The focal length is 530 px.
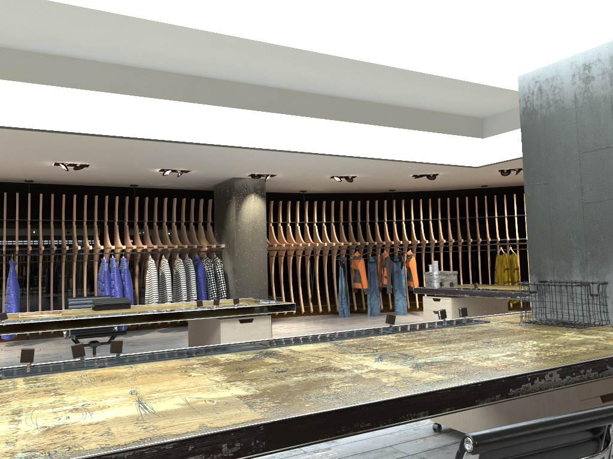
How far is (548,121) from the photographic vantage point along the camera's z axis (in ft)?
12.3

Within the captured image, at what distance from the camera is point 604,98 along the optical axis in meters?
3.38

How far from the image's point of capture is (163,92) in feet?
14.0

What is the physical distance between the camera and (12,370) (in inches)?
92.4

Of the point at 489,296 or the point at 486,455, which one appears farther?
the point at 489,296

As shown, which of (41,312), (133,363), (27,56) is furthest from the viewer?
(41,312)

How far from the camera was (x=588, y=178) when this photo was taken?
347cm

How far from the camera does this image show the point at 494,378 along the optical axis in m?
2.00

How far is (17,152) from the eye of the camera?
7163mm

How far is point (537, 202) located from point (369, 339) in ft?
5.58

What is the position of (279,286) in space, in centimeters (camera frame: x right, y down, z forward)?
(-98, 238, 1906)

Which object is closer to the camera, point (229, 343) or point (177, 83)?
point (229, 343)

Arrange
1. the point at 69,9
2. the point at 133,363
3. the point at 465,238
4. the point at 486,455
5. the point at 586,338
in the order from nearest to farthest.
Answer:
the point at 486,455 < the point at 133,363 < the point at 586,338 < the point at 69,9 < the point at 465,238

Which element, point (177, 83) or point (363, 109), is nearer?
point (177, 83)

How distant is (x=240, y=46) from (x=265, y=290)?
660cm

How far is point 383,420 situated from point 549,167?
269 cm

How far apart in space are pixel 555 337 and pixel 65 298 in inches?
605

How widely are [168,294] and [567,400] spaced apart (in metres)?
7.46

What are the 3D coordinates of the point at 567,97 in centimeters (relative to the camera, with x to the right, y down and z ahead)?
(178, -84, 361)

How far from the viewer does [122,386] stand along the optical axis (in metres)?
2.03

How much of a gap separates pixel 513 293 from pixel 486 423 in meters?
3.44

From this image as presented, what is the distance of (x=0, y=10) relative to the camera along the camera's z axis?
126 inches

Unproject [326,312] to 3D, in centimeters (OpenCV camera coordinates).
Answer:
(46, 213, 1222)
